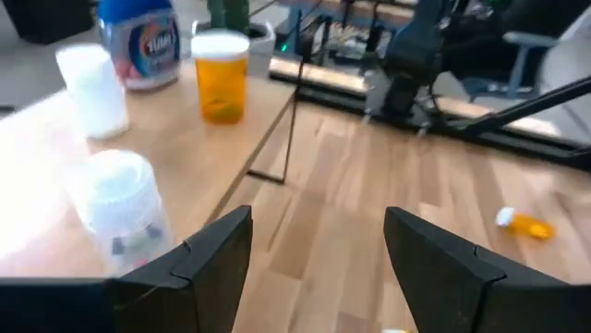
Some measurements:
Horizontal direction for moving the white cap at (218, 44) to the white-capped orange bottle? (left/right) right
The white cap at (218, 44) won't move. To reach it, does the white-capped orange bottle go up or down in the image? up
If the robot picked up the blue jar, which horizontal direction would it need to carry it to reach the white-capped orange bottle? right
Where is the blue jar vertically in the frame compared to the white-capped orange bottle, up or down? up
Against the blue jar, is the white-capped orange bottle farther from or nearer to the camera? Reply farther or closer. farther
